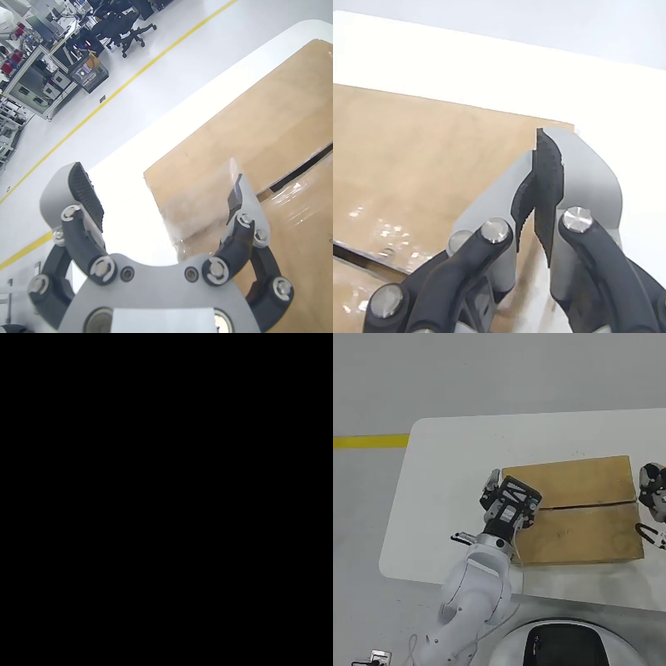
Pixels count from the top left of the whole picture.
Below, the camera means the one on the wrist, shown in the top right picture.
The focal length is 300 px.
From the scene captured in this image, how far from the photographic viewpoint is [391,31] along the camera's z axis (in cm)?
60.3

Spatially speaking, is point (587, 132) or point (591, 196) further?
point (587, 132)

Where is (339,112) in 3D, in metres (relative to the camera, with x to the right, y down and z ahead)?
(-0.130, -0.043, 0.253)

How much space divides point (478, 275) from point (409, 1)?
2.126 metres

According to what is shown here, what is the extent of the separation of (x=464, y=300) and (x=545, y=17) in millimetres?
1623

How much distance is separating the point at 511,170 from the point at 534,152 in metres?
0.013

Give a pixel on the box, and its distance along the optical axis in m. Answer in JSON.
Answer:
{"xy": [341, 133], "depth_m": 0.240}

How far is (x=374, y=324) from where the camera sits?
0.071m

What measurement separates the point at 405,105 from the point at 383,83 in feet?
1.068

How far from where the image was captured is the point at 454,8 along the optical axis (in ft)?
5.527

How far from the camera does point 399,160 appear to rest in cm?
21.0

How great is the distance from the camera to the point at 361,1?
1.984 metres

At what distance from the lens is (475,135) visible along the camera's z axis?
205mm

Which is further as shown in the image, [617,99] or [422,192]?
[617,99]

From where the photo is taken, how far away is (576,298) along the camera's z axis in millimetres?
87

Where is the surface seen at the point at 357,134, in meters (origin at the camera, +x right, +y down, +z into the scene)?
(-0.107, -0.024, 0.235)

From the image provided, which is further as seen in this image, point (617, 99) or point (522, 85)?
point (522, 85)

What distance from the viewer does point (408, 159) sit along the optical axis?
0.208 m
